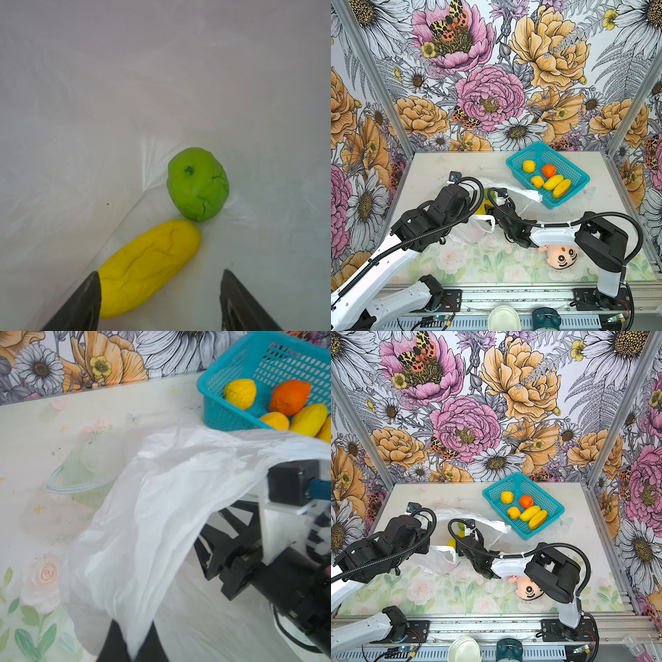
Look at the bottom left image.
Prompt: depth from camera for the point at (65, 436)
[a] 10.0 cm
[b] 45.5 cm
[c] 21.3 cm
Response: b

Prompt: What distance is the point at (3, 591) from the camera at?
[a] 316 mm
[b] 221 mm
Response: a

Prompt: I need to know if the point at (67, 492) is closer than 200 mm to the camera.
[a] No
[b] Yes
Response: a

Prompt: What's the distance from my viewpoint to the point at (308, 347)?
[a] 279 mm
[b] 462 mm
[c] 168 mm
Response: b

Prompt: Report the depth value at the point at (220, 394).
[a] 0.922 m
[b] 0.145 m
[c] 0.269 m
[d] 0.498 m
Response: d

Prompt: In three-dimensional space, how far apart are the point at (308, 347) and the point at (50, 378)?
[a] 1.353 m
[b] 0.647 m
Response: b

